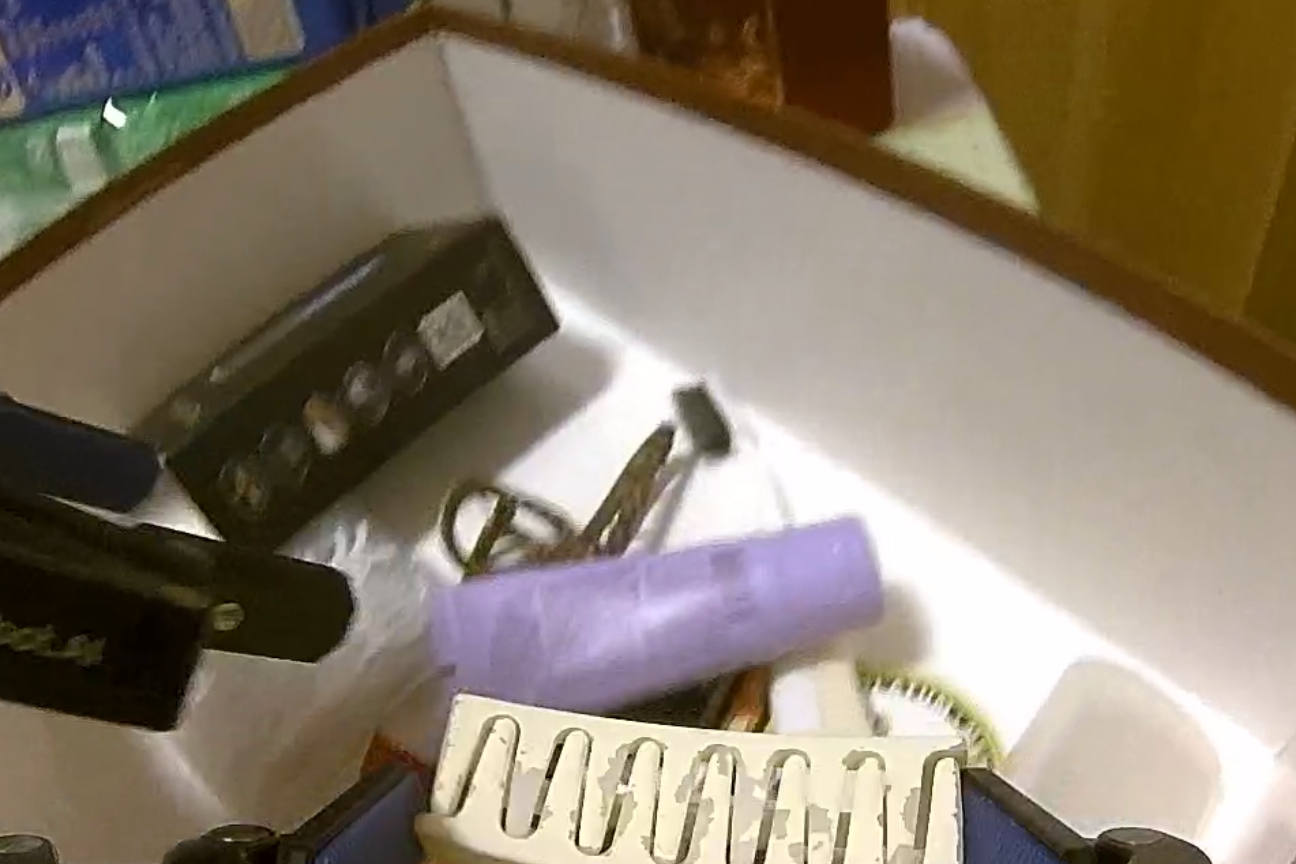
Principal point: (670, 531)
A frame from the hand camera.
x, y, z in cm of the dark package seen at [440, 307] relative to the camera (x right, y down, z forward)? -7.3, -7.0, 29.5
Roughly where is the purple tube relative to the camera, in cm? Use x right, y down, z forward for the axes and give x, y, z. -1.9, 2.2, 24.4
